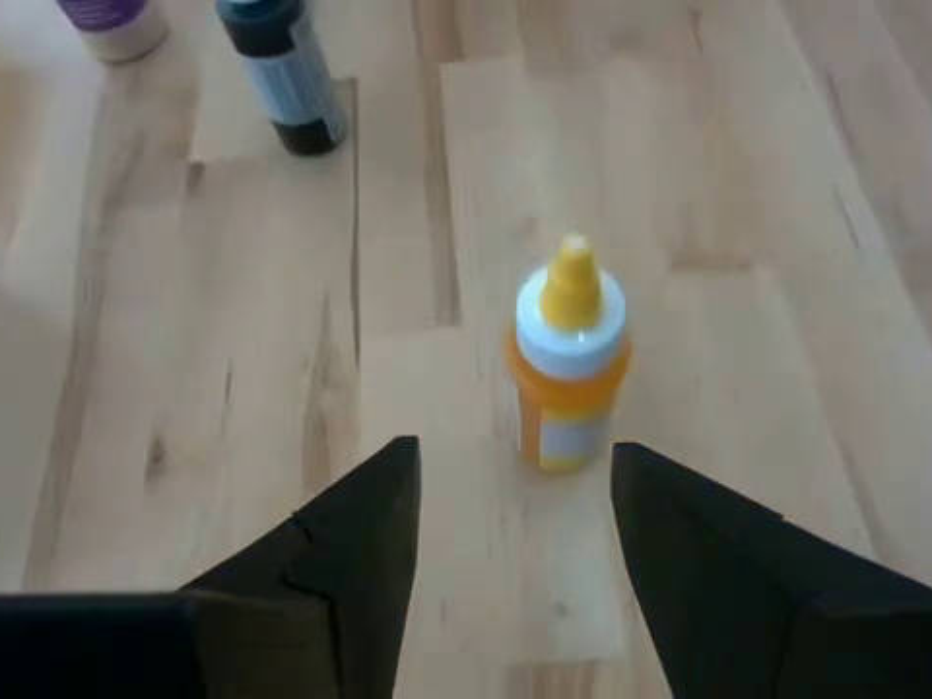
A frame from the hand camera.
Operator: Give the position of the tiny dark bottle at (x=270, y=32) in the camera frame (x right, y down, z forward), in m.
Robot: (-0.075, -0.129, 0.249)
